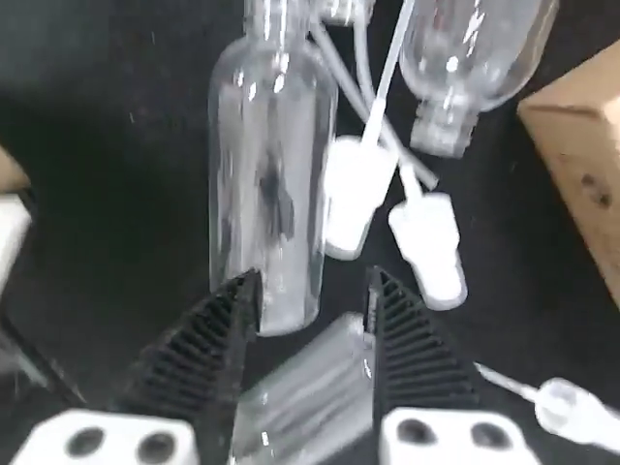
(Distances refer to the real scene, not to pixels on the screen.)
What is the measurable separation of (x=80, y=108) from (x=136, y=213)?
44mm

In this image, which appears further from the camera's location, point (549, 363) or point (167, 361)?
point (549, 363)

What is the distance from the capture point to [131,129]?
16.8cm

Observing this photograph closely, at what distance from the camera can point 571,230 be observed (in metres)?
0.18

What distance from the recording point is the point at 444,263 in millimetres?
170

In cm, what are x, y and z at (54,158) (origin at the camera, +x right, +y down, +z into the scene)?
(-9.7, -2.7, 17.3)

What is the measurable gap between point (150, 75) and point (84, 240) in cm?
7.4

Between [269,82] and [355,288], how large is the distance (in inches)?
3.70

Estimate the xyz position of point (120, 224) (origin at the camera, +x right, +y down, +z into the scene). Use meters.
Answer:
(-0.075, -0.001, 0.181)

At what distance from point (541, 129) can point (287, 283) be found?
0.338 feet

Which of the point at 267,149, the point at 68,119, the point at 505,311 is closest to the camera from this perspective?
the point at 267,149

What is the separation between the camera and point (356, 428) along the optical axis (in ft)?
0.67

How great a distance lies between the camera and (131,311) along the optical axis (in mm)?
195

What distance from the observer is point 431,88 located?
5.77 inches

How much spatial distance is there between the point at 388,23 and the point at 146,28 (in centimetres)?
8.6

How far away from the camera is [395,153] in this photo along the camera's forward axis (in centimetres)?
16.4

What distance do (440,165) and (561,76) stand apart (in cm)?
5.1

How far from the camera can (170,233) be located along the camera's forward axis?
0.598ft

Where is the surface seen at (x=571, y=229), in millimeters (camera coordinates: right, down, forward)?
(107, 1, 178)

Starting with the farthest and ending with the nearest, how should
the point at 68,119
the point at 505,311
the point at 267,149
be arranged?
1. the point at 505,311
2. the point at 68,119
3. the point at 267,149

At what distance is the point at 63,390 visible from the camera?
0.21 meters

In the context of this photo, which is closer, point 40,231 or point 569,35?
point 569,35

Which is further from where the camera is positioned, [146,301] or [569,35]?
[146,301]
